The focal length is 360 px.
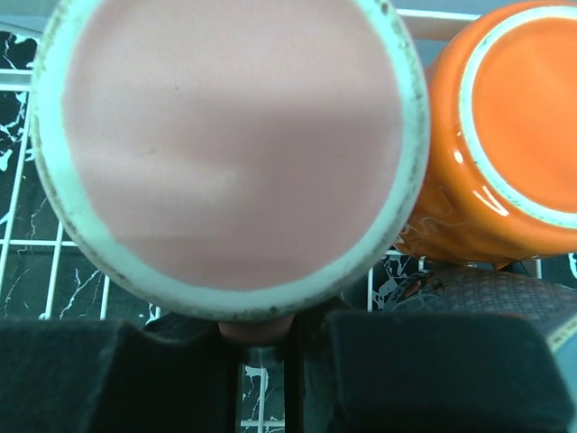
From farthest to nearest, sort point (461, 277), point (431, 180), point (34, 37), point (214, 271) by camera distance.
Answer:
point (34, 37) > point (461, 277) > point (431, 180) > point (214, 271)

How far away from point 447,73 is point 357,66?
5.3 cm

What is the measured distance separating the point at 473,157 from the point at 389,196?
0.050 meters

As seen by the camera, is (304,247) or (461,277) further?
(461,277)

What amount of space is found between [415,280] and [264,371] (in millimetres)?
107

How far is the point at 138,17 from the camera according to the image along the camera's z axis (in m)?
0.066

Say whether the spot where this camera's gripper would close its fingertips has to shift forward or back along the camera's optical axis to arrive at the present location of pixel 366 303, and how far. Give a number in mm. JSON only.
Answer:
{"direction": "forward", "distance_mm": 74}

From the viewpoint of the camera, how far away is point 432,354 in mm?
32

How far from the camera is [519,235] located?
10.3 cm

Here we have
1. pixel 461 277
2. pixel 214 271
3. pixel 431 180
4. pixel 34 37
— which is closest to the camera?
pixel 214 271

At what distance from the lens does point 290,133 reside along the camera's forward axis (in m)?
0.067

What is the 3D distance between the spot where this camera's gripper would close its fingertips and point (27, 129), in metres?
0.195

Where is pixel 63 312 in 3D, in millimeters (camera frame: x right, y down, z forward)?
(-137, 56, 213)

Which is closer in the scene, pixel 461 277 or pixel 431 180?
pixel 431 180

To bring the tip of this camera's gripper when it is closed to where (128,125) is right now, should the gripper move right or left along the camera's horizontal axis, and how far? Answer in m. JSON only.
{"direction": "left", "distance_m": 0.022}

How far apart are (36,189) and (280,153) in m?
0.223

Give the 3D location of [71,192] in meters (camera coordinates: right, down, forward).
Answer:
(-0.039, -0.005, 0.063)

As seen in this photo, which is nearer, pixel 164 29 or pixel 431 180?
pixel 164 29

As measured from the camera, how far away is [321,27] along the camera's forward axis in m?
0.069

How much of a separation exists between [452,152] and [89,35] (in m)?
0.094

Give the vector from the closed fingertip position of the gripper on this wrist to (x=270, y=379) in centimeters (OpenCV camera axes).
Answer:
(-0.4, 8.0, 6.4)

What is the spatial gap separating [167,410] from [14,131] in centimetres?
25.9

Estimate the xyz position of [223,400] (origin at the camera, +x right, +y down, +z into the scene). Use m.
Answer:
(-0.012, 0.034, 0.065)

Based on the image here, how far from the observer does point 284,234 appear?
0.065m

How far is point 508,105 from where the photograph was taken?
105 mm

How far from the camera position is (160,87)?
66mm

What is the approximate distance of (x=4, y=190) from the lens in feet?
0.728
